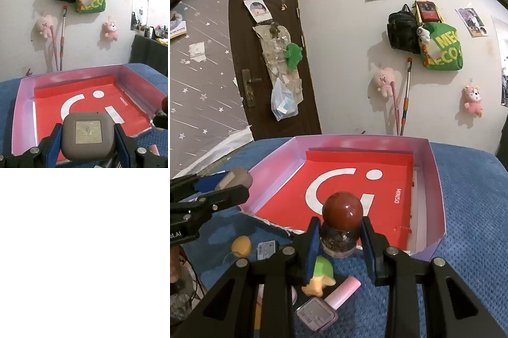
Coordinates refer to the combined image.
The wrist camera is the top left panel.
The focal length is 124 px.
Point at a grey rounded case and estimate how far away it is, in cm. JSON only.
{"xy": [88, 137], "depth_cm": 9.9}
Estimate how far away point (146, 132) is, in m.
0.219
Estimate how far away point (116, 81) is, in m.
0.414
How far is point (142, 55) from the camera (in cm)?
143.1
